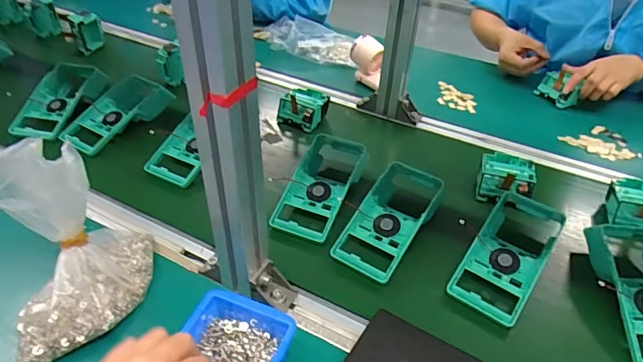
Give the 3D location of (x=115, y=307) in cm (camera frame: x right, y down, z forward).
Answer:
(-21.8, 13.3, 47.4)

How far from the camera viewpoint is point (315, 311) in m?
0.500

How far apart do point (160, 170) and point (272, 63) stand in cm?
41.4

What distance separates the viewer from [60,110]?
2.544ft

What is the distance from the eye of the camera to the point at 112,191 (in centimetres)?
72.6

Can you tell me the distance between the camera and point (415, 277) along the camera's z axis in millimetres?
552

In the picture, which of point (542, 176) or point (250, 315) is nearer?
point (250, 315)

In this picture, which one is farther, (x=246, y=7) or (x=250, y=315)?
(x=250, y=315)

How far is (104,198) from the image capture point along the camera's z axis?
63.0 centimetres

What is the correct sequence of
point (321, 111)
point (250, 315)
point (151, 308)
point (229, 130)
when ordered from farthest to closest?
1. point (321, 111)
2. point (151, 308)
3. point (250, 315)
4. point (229, 130)

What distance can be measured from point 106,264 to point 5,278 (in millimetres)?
134

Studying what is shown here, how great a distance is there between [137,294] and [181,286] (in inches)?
1.92

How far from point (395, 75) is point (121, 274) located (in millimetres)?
521

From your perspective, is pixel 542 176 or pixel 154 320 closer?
pixel 154 320

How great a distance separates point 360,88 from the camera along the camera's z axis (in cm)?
93.3

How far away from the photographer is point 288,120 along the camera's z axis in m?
0.796

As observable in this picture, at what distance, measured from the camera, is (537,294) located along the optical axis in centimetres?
54.6

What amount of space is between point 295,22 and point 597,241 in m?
0.742

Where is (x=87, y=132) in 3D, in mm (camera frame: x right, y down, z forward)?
(-394, -82, 754)

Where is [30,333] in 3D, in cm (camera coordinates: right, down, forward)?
(-28.6, 15.0, 44.1)

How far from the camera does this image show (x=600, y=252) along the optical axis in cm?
53.2

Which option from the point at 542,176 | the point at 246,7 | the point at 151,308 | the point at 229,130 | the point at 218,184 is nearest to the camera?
the point at 246,7

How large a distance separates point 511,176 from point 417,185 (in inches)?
5.00
